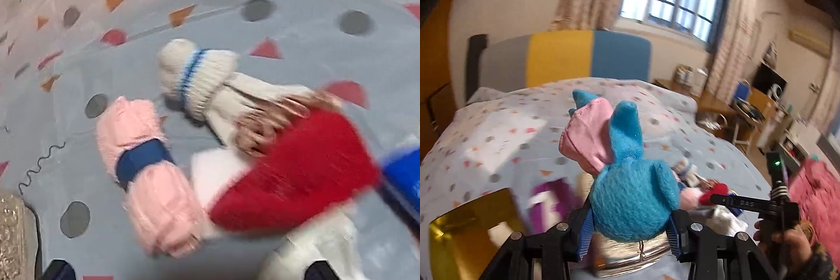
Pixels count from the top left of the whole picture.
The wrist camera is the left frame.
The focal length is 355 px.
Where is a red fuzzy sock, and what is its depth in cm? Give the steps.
Location: (301, 178)
Endpoints: (268, 148), (311, 220)
Apparent span = √((311 − 268)² + (220 − 148)²) = 84 px
True span ≈ 4.3 cm
Distance = focal length × true span / apparent span = 355 × 4.3 / 84 = 18.2 cm
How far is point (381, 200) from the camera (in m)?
0.192
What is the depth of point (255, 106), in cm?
24.2
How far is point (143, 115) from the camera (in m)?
0.260
